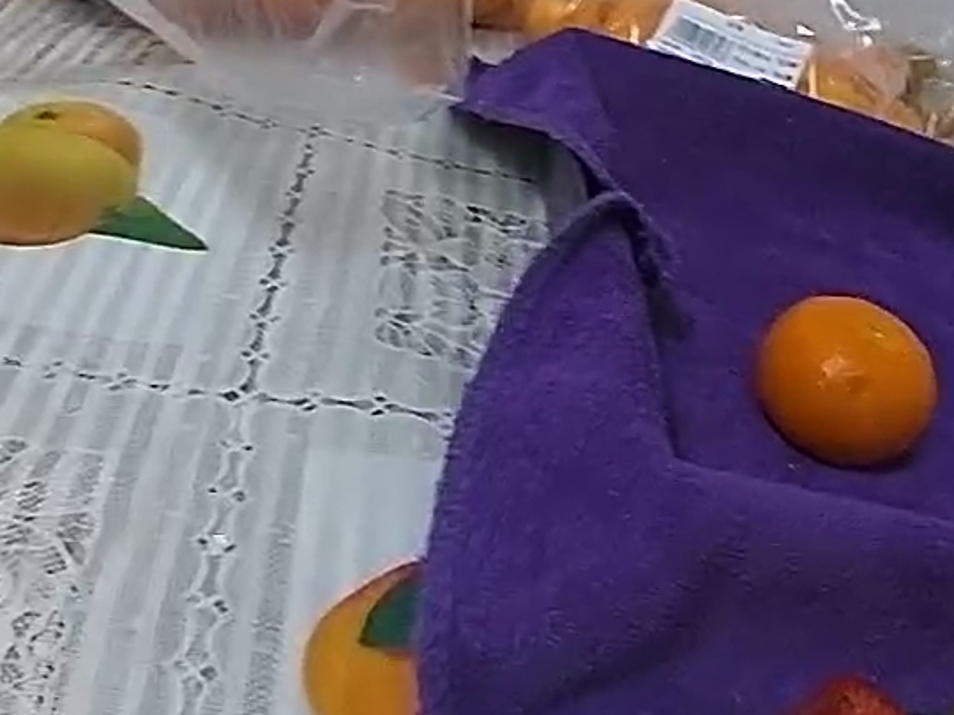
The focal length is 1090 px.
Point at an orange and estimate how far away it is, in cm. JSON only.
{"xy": [841, 369], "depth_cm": 22.8}
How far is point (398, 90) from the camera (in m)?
0.324
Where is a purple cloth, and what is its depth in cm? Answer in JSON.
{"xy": [645, 578], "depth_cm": 16.2}
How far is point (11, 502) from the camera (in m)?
0.167
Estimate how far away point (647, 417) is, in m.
0.176
